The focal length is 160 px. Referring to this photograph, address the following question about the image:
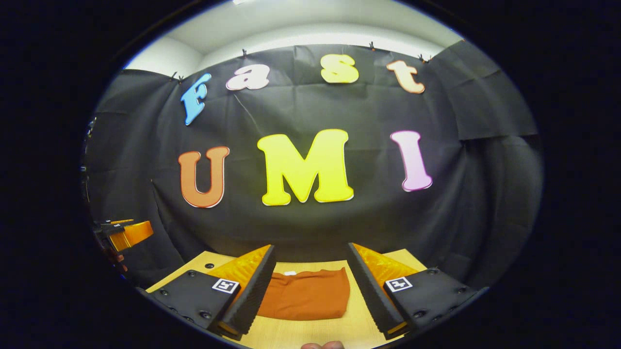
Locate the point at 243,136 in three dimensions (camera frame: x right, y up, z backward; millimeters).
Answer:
(-290, 203, -599)

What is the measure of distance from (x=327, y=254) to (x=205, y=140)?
0.83 meters

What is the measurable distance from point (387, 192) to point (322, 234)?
33.9cm

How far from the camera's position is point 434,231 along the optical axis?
0.60m

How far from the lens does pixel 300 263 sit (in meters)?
0.64

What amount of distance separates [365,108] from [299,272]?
87.2cm

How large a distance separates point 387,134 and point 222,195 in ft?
2.56

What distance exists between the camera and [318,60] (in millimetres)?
606

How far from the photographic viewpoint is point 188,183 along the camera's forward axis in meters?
0.60

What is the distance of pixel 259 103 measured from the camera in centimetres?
59.0

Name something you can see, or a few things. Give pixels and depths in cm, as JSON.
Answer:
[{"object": "folded garment", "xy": [305, 294], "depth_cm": 39.1}]

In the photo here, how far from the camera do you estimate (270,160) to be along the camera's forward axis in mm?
597

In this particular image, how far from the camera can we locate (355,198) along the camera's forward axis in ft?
1.96

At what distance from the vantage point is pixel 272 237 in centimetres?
62.3

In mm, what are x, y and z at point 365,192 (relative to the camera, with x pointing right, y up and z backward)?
(216, -63, -596)
